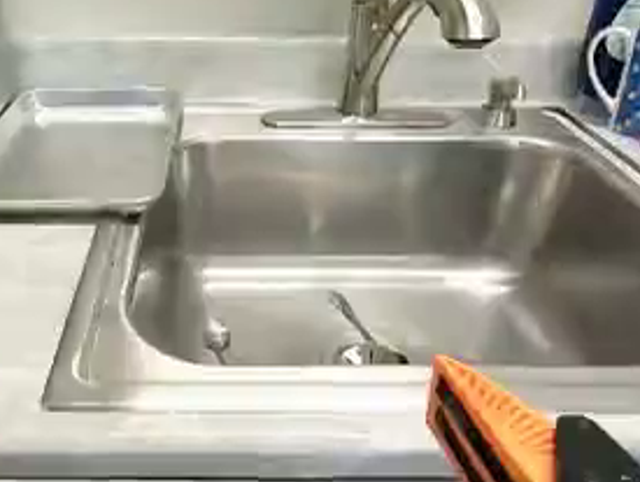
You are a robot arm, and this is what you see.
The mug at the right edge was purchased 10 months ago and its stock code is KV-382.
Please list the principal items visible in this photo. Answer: The photo shows a stainless steel sink, a faucet, metal utensils, a metal tray, a pump-like fixture, part of a mug and an orange gripper.
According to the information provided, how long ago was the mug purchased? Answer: The mug was purchased 10 months ago.
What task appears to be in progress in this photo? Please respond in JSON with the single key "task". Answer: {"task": "handling utensils in a kitchen sink"}
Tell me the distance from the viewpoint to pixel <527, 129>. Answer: Around 32.8 in.
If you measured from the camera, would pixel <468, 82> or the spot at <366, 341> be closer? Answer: The spot at <366, 341> is nearer the lens.
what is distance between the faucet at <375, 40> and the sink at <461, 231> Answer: I'd say 12.0 in.
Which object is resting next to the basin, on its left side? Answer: A shallow metal tray
